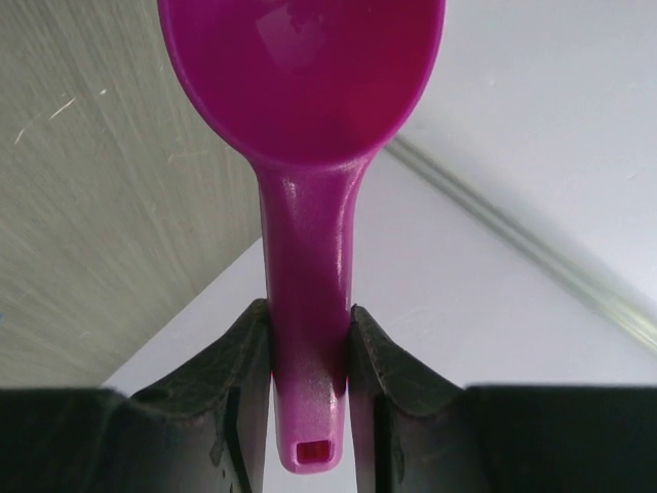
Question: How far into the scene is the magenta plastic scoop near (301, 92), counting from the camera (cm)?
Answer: Estimated at 9.2 centimetres.

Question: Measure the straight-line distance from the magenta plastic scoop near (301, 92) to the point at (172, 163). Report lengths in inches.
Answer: I'd say 11.5 inches.

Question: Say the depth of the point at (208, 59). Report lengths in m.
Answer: Estimated at 0.089 metres.

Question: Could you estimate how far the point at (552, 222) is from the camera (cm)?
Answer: I'd estimate 67.0 centimetres.

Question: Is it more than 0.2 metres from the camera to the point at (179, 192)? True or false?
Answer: true

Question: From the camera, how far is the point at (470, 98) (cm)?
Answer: Estimated at 61.6 centimetres.

